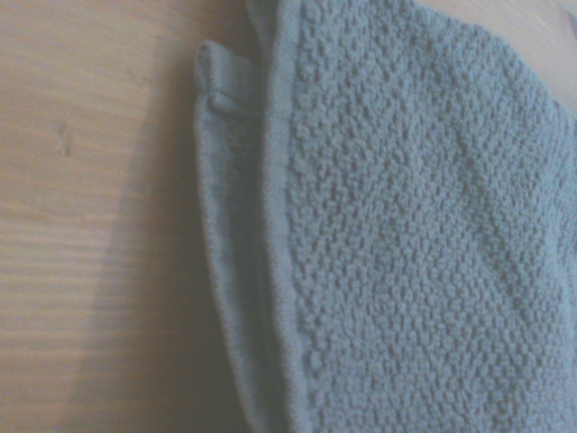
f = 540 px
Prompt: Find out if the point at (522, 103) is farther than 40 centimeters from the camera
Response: No

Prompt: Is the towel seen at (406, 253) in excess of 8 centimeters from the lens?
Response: Yes

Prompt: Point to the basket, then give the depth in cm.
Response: I don't see any basket in this image.

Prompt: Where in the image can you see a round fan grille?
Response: There isn't a round fan grille in this view.

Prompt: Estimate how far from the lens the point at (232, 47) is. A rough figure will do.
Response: From the look of it, the point at (232, 47) is 14 centimeters from the camera.

